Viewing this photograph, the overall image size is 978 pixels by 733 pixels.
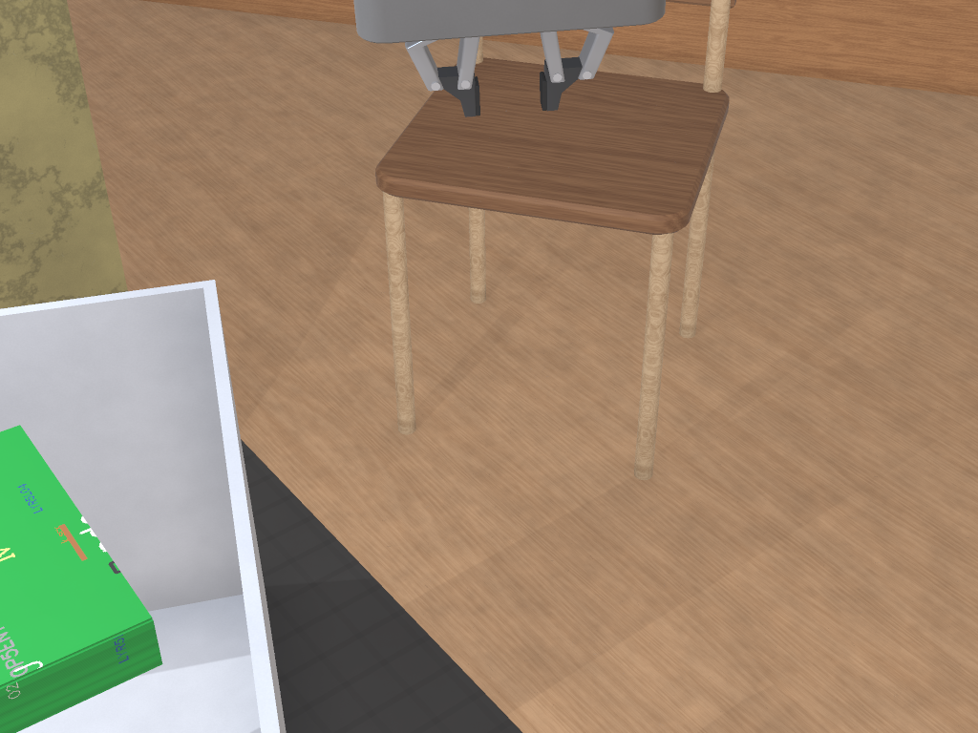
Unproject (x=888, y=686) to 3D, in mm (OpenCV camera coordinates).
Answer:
(507, 407, 1669)

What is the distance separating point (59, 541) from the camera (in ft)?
1.84

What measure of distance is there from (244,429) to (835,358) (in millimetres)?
989

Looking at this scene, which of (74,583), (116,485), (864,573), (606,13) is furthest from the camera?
(864,573)

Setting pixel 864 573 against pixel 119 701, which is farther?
pixel 864 573

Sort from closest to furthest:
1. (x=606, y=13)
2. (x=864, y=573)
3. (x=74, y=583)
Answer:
(x=74, y=583)
(x=606, y=13)
(x=864, y=573)

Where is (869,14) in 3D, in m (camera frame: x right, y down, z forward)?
(0.860, -0.796, 2.973)

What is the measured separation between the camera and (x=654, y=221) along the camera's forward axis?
67.22 inches

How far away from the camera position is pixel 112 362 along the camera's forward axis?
0.66 metres

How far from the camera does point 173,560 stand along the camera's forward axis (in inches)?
29.54

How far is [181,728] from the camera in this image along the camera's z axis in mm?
702

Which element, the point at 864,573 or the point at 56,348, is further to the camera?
the point at 864,573

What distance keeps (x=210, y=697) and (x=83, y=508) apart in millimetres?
124

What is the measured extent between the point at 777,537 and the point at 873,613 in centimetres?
17.7

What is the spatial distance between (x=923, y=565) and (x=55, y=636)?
1542 mm

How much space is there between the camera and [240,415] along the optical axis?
2114mm

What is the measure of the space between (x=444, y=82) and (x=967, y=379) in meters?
1.72

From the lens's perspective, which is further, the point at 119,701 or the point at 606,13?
the point at 119,701

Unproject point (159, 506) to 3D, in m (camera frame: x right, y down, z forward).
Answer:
(-0.181, 0.077, 0.725)

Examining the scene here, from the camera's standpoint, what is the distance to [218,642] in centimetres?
75.0

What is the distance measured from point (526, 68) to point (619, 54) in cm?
120.2

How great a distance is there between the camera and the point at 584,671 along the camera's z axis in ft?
5.55

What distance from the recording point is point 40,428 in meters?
0.68
